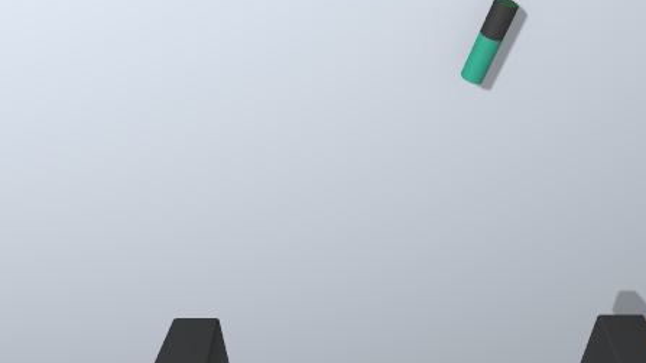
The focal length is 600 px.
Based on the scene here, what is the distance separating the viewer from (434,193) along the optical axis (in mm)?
430

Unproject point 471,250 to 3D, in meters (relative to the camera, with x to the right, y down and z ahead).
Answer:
(0.118, 0.055, 0.467)

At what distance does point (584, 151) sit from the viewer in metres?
0.40

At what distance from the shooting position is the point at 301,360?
57.1cm

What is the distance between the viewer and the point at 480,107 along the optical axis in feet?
1.25

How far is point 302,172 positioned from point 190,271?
143 mm

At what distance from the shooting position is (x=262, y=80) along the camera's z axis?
14.87 inches

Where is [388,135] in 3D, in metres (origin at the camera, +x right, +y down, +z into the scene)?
(0.044, -0.031, 0.400)

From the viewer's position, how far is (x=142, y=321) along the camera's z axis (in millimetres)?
540

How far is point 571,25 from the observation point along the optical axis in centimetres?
34.4

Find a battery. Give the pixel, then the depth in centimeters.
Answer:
(489, 39), 33.8 centimeters

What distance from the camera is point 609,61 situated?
0.36 meters

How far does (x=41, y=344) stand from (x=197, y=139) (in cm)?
29.8
